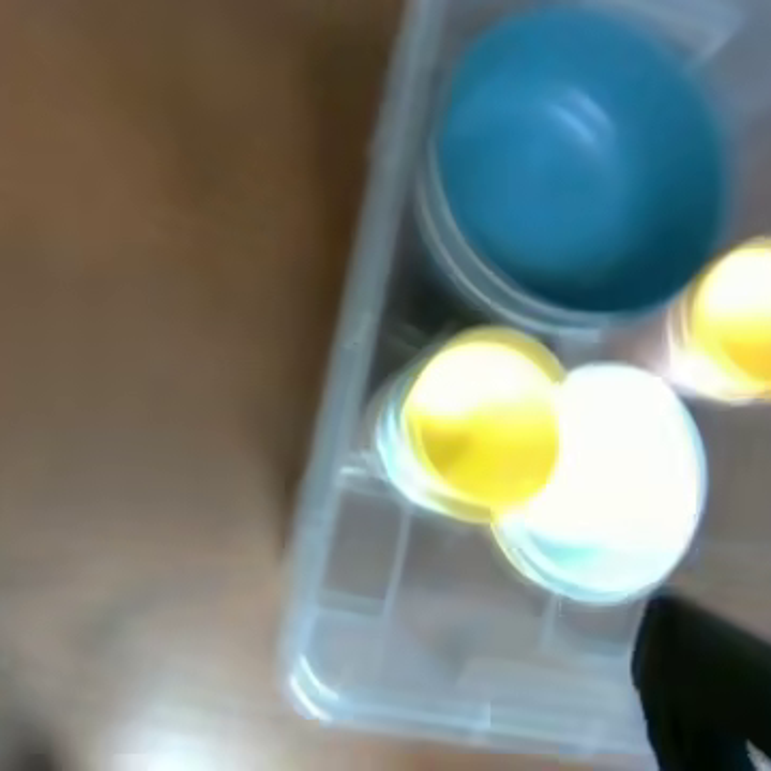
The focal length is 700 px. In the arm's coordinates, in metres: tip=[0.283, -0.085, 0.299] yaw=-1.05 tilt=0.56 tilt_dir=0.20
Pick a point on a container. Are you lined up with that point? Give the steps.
Container: at (337, 448)
Spot straight below the gripper: (181, 483)
Error right in the image ≈ 0.091 m
Error up in the image ≈ 0.020 m
Image right, in the arm's axes = (cos(yaw), sin(yaw)) = (cos(-1.05), sin(-1.05)) = (0.498, -0.867)
Image up, in the arm's axes = (-sin(yaw), cos(yaw)) = (0.867, 0.498)
Move = error right * image right + error up * image up = 0.091 * (0.498, -0.867) + 0.020 * (0.867, 0.498) = (0.063, -0.069) m
New position = tip + move = (0.283, -0.085) + (0.063, -0.069) = (0.346, -0.154) m
Distance to move = sqrt(0.063^2 + (-0.069)^2) = 0.093 m
Lined up (within 0.02 m)? 0.093 >= 0.02, so no
